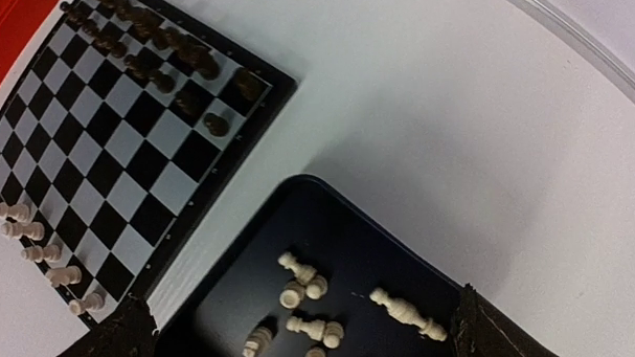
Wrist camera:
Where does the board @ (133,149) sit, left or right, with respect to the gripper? Left
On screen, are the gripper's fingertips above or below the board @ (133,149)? Below
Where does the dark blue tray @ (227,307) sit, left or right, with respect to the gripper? Left
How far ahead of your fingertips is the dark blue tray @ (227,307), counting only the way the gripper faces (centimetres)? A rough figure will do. 11 cm
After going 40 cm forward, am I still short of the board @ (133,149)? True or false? False
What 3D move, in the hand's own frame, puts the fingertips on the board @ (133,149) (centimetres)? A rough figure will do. 14 cm to the left, 4 cm down, 19 cm forward
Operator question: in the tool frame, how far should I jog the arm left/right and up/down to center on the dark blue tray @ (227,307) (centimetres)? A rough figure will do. 6 cm to the left, 15 cm down
